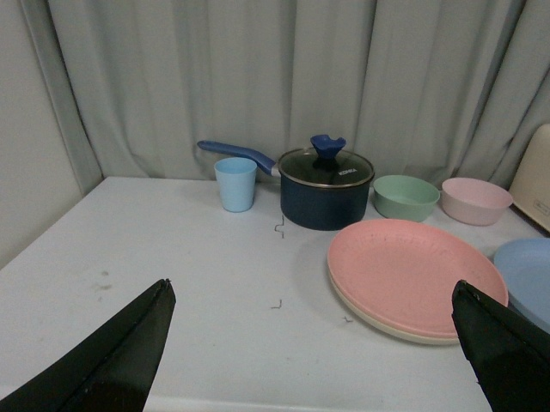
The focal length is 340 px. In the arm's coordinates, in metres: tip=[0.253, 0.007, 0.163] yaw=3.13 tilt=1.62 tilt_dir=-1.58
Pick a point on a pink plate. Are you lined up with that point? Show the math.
Pink plate: pixel (396, 269)
Going straight down, the gripper lands: below the picture
Error right in the picture ~ 0.173 m
Error up in the picture ~ 0.313 m
Picture right, in the arm's axes = (cos(yaw), sin(yaw)) = (cos(3.13), sin(3.13)) = (-1.000, 0.012)
Picture up, in the arm's axes = (-sin(yaw), cos(yaw)) = (-0.012, -1.000)
Move = error right * picture right + error up * picture up = 0.173 * (-1.000, 0.012) + 0.313 * (-0.012, -1.000) = (-0.177, -0.311) m
Target = tip + move = (0.253, 0.007) + (-0.177, -0.311) = (0.076, -0.304) m
Length of the move = sqrt((-0.177)**2 + (-0.311)**2) = 0.358 m
Lined up (within 0.02 m)? 0.358 >= 0.02, so no
